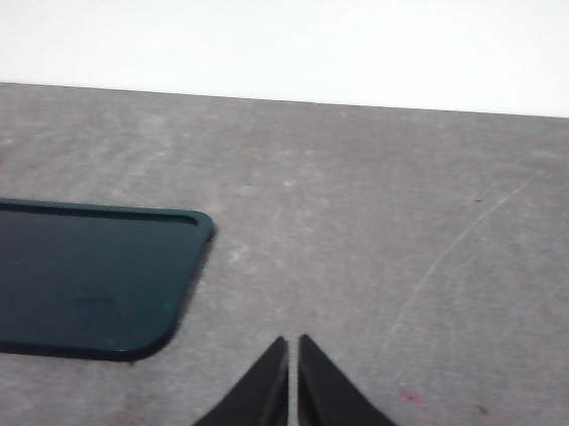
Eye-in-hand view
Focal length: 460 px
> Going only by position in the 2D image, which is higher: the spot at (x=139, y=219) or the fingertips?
the spot at (x=139, y=219)
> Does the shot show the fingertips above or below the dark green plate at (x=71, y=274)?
below
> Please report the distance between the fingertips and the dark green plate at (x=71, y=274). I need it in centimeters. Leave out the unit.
25.2
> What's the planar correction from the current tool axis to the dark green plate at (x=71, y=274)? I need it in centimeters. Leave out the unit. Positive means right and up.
-15.4, -6.6
